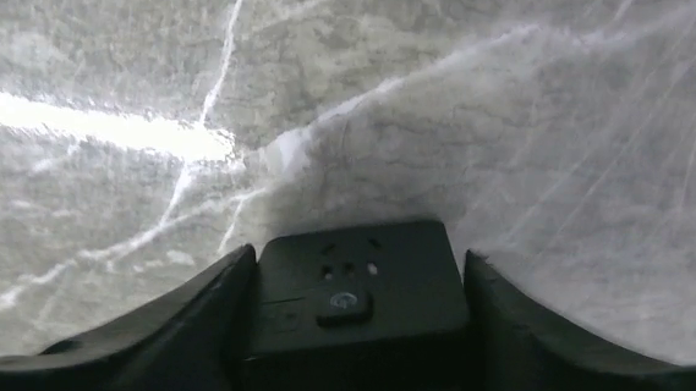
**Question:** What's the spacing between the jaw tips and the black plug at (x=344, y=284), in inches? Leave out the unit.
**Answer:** 0.9

